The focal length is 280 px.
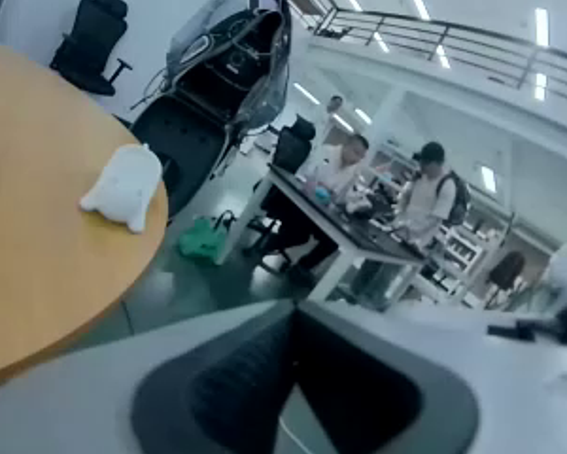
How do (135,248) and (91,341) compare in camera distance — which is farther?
(91,341)

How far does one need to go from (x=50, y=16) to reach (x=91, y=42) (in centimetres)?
41.7

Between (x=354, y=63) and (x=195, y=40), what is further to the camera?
(x=354, y=63)

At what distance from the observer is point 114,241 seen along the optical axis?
1.040ft

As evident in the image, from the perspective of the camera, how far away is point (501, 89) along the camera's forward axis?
85.40 inches

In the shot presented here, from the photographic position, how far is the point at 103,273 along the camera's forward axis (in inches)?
10.62

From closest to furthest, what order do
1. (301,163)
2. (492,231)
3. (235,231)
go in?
(235,231) → (301,163) → (492,231)

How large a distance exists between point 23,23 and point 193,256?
2185mm

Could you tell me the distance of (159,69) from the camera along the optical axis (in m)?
2.186

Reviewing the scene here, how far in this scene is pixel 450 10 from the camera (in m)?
3.767

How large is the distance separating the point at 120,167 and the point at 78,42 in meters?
2.188

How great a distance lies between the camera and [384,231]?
68.69 inches

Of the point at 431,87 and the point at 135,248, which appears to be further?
the point at 431,87

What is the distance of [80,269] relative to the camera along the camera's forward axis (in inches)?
9.91

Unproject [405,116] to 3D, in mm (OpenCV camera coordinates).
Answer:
(1823, -1574, 3800)

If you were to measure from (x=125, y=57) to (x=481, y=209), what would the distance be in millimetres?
3678

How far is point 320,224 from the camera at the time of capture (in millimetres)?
1241

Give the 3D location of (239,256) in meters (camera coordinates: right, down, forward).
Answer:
(-0.292, 0.198, 1.898)

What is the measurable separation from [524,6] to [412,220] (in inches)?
172.15

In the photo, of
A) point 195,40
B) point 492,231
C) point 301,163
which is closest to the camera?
point 195,40

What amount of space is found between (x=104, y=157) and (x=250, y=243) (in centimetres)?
170.9

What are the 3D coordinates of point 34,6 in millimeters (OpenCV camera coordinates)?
(-1891, -1538, 1286)

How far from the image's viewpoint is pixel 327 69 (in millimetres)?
3784
